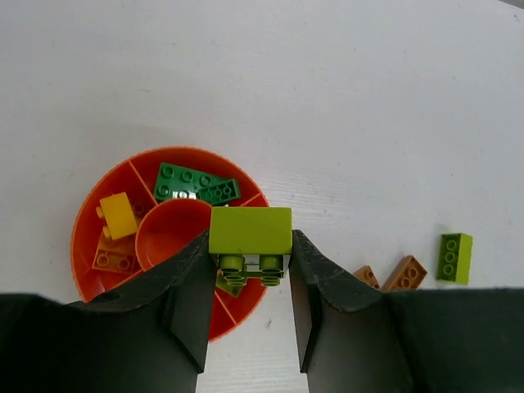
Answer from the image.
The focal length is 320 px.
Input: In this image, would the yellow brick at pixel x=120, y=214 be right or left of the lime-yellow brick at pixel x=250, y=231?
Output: Left
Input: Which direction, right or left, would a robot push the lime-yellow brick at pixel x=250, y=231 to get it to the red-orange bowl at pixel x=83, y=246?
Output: Left
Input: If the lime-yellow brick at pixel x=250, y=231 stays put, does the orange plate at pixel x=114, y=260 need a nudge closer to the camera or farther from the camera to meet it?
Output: Closer
